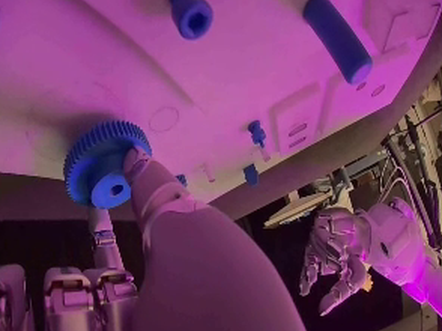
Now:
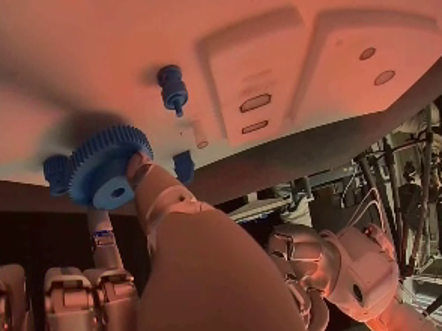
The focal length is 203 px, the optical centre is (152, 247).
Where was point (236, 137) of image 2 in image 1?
[286, 151]
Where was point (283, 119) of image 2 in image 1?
[315, 132]
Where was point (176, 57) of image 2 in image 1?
[259, 116]
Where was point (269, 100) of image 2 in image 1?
[306, 125]
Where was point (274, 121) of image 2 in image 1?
[309, 135]
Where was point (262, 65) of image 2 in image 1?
[301, 111]
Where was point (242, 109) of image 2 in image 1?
[290, 134]
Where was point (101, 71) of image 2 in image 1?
[224, 127]
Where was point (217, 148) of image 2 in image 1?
[273, 159]
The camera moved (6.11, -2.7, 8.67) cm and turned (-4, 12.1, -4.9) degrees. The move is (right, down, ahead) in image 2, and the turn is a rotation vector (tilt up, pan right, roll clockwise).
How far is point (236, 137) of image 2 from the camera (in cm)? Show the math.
Match in image 1: (286, 151)
Lens distortion: too large to triangulate
Depth by eye ≈ 16.7 cm
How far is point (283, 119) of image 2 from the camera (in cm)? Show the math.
Match in image 1: (315, 132)
Lens distortion: too large to triangulate
Depth by eye ≈ 15.0 cm
